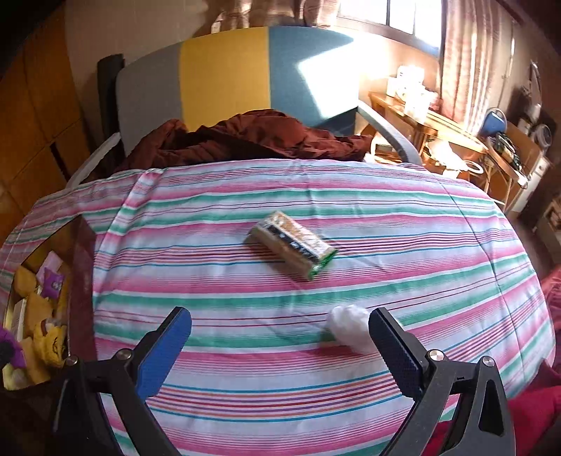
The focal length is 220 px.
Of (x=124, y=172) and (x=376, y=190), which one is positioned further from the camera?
(x=124, y=172)

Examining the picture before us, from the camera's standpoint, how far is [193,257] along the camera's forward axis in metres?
0.27

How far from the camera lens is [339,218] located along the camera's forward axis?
1.018ft

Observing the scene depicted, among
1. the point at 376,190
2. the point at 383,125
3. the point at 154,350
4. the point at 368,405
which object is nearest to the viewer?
the point at 154,350

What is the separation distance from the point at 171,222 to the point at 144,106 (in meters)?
0.84

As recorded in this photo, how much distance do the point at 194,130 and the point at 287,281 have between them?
0.86 metres

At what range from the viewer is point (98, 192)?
37.8cm

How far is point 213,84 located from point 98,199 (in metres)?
0.65

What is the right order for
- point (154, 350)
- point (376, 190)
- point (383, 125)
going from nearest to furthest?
point (154, 350) → point (376, 190) → point (383, 125)

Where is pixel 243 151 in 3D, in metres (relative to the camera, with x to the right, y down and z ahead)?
(-0.085, -0.220, 0.465)

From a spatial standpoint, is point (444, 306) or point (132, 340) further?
point (444, 306)

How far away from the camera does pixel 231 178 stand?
0.37 meters

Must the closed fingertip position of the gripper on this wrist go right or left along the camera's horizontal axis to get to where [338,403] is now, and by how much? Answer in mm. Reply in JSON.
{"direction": "right", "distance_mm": 55}

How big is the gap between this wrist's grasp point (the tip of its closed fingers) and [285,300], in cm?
10.6

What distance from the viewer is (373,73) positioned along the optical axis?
2.751 ft

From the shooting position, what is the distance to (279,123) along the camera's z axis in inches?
18.73

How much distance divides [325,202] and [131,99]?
1.03m

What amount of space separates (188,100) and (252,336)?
0.94m

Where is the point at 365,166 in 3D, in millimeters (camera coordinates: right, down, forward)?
(177, -164, 402)

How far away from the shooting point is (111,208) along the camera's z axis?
0.33 meters

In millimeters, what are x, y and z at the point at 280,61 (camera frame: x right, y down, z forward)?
(3, -734, 626)

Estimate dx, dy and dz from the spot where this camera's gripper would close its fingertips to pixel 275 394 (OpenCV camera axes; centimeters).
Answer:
(-0.5, 10.2, 3.8)

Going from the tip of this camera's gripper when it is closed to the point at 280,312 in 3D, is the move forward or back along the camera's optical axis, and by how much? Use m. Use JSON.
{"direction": "forward", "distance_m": 0.095}

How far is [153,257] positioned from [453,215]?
20.62 inches

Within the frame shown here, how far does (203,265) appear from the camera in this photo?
0.26m

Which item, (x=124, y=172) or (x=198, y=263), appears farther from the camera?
(x=124, y=172)

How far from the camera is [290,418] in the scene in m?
0.15
